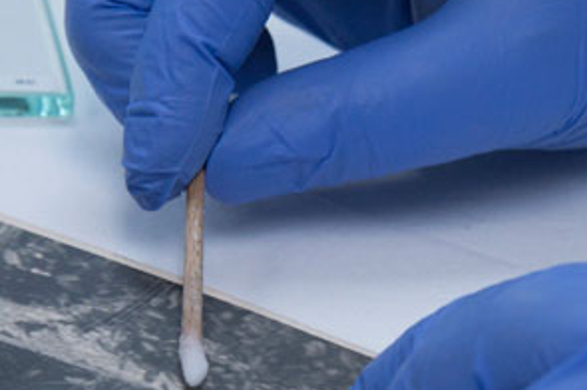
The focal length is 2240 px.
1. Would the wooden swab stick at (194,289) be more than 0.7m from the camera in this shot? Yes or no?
No
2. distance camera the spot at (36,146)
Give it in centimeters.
49.3cm
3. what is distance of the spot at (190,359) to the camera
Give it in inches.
16.7in
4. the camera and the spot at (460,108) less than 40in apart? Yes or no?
Yes
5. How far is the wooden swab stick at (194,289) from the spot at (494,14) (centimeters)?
9.1cm
